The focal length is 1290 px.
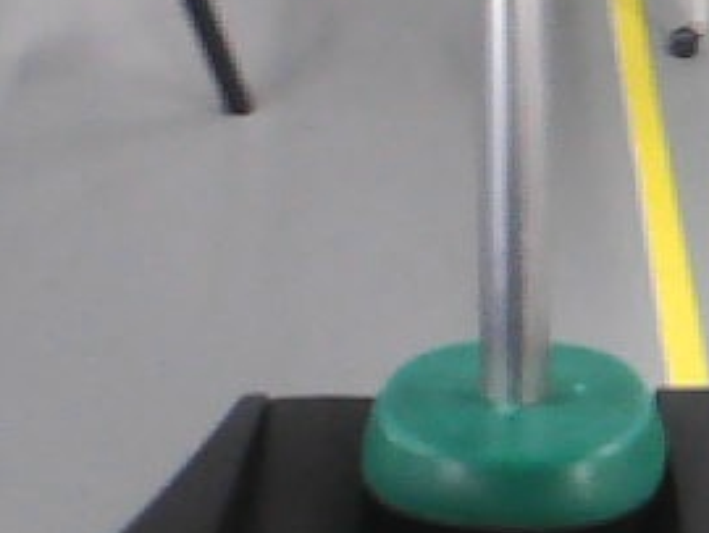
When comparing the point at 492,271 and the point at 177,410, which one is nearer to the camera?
the point at 492,271

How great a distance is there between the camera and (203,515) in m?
0.093

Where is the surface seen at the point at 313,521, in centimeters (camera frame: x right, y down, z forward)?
(-0.3, 1.8, 9.7)

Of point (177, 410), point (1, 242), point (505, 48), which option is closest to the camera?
point (505, 48)

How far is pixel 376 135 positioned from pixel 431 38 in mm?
295

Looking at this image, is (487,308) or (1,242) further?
(1,242)

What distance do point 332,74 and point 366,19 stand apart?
0.179 metres

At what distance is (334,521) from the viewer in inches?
3.80

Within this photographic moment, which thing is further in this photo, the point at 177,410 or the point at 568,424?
the point at 177,410

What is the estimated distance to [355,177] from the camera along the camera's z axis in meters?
1.894

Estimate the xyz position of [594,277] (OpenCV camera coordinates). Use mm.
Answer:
(325, 16, 1733)

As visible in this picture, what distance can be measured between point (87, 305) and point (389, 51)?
714 millimetres

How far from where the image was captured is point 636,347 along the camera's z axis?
1628 millimetres

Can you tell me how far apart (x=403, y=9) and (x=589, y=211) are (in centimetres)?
60.3

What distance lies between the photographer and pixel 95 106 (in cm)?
201.8

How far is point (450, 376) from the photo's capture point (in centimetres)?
10.9

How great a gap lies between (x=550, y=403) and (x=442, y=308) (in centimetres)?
159.2

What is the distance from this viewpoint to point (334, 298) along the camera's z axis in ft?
5.597

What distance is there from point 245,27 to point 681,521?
214.3 centimetres

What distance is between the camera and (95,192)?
1.862m

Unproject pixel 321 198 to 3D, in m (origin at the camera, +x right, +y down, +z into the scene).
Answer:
(-0.047, -0.098, 1.858)

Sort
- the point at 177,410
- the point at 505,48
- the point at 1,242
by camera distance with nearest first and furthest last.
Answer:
the point at 505,48 → the point at 177,410 → the point at 1,242

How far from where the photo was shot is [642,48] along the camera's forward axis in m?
2.167
